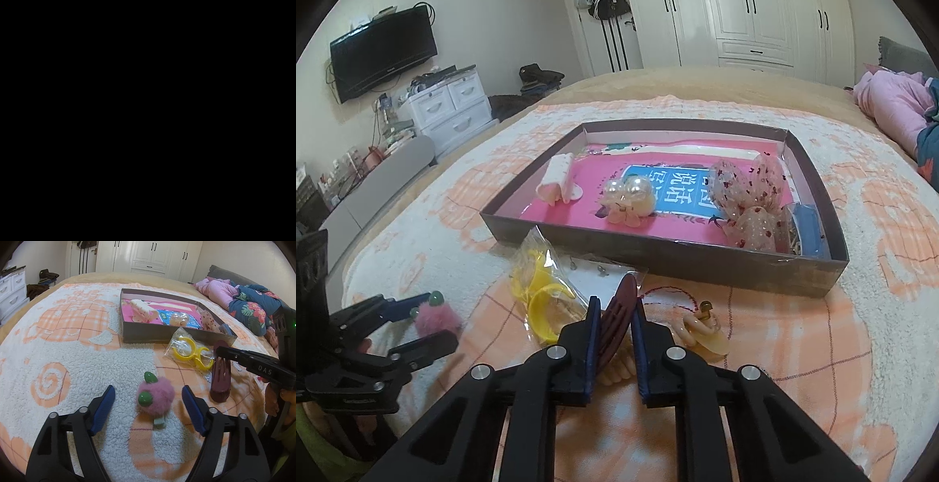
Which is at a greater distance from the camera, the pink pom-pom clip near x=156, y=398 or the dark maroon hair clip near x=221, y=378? dark maroon hair clip
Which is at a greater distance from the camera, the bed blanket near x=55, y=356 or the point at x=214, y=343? point at x=214, y=343
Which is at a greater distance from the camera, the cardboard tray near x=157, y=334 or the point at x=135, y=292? point at x=135, y=292
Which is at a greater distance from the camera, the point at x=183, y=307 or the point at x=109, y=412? point at x=183, y=307
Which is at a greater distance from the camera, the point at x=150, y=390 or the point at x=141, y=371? point at x=141, y=371
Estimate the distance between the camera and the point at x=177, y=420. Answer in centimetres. 10.5
